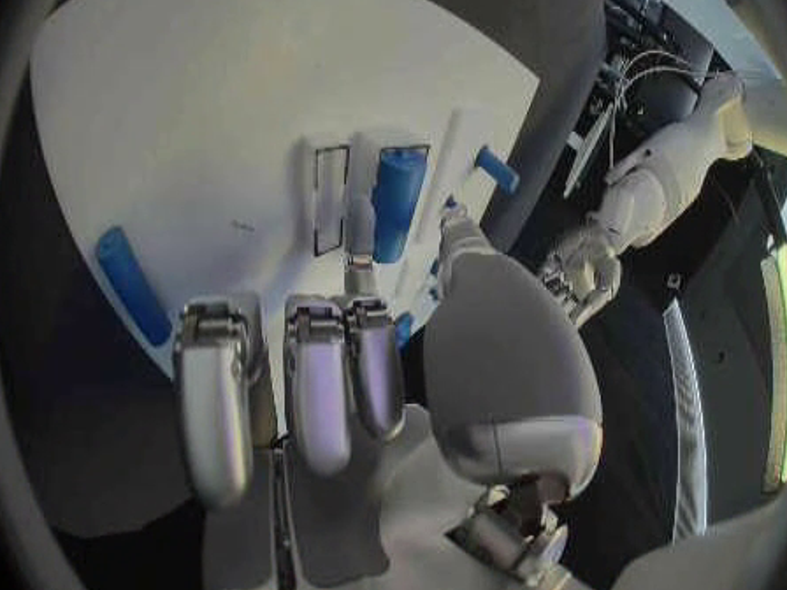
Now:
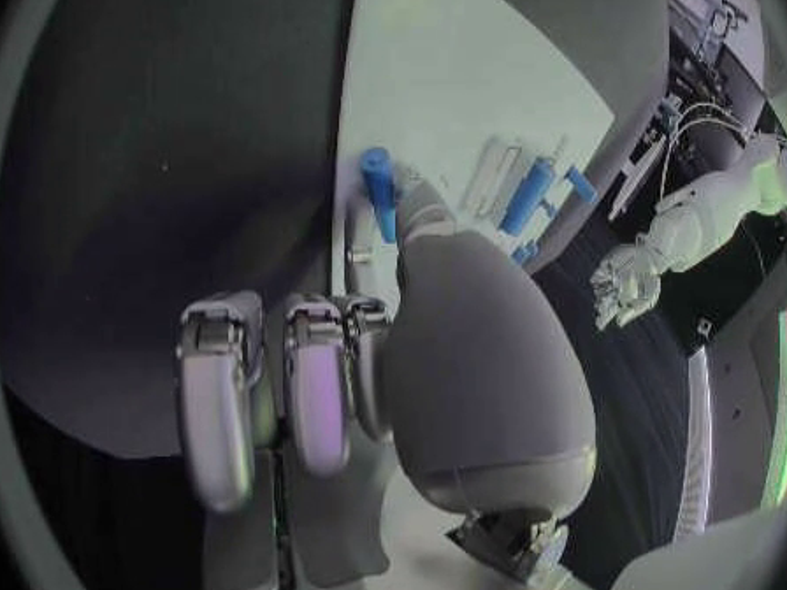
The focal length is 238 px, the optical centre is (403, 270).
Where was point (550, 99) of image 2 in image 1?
[405, 60]
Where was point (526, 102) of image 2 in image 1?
[350, 75]
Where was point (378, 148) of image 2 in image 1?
[116, 229]
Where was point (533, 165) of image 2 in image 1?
[380, 163]
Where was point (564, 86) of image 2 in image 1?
[429, 38]
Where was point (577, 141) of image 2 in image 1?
[485, 115]
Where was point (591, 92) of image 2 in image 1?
[488, 44]
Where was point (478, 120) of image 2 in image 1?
[256, 129]
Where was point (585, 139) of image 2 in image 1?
[500, 112]
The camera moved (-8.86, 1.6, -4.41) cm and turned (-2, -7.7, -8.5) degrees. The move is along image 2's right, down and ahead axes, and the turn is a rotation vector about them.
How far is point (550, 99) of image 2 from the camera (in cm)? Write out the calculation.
In image 1: (405, 60)
Lens distortion: too large to triangulate
Depth by eye ≈ 15.1 cm
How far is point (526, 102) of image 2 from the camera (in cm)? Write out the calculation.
In image 1: (350, 75)
Lens distortion: too large to triangulate
Depth by eye ≈ 14.1 cm
